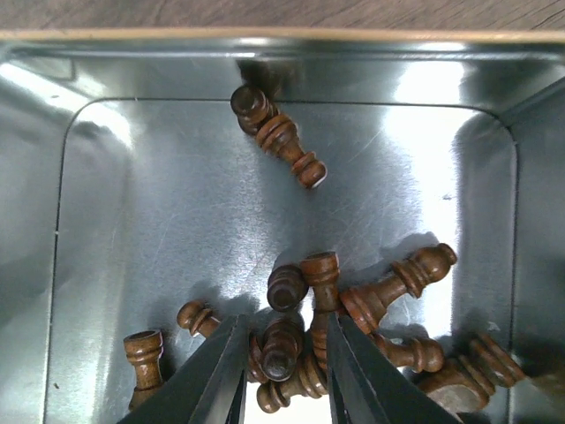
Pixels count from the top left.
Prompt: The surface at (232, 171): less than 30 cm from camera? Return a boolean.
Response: true

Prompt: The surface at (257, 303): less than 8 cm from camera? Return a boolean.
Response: false

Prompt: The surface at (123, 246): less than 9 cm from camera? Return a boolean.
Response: false

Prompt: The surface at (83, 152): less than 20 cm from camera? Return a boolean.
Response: true

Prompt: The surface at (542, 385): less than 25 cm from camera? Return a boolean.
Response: true

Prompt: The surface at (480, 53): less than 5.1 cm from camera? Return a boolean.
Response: false

